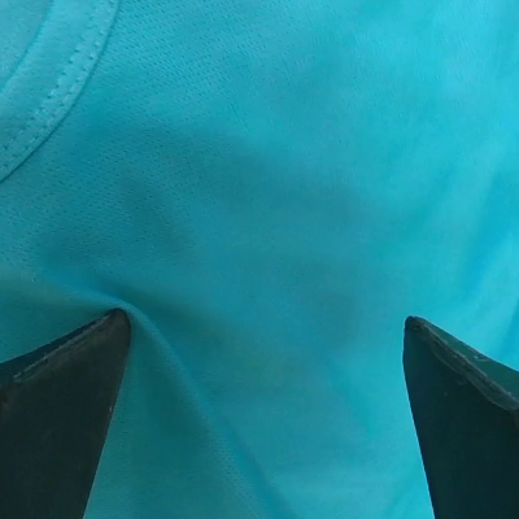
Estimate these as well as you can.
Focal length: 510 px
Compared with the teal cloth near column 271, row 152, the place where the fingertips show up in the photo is lower.
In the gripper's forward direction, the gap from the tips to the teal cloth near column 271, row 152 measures 2 inches.
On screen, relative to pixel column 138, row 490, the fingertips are higher.
